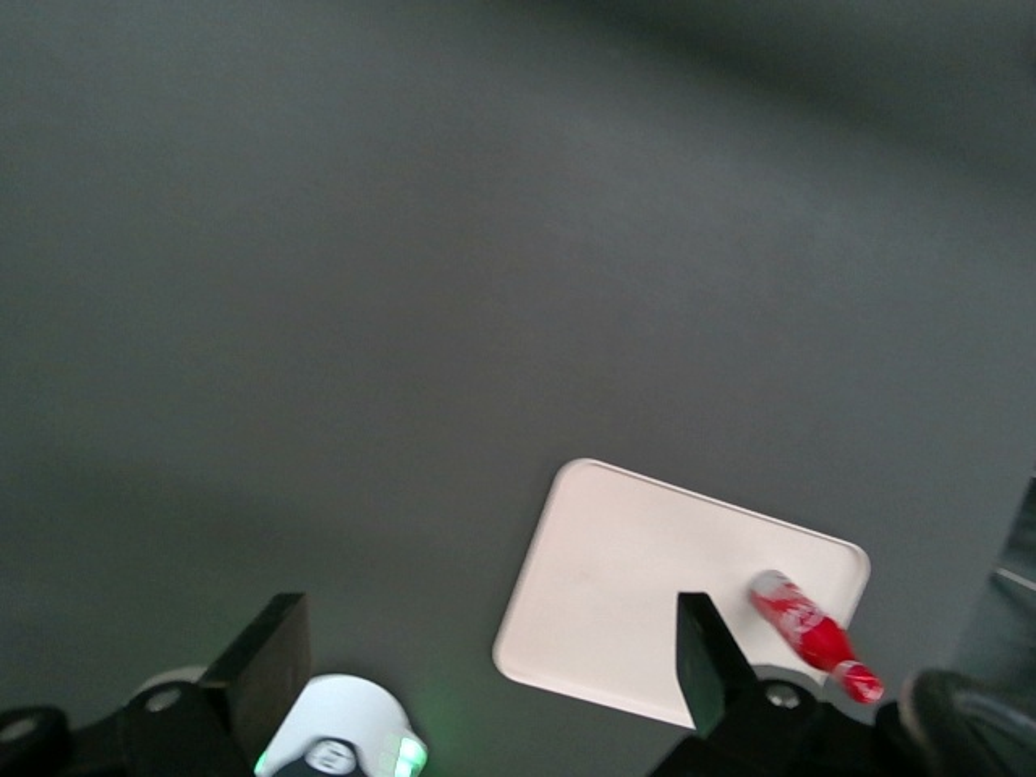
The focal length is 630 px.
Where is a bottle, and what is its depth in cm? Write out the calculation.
Position in the image: (793, 614)
Endpoints: (800, 655), (834, 621)
Size in the image = √((834 - 800)² + (655 - 621)²) = 48 px
Actual size ≈ 4.7 cm
Depth = focal length × actual size / size in the image = 630 × 4.7 / 48 = 61.7 cm
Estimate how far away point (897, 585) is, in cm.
72.3
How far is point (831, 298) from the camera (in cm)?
67.0
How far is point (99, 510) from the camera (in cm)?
62.8
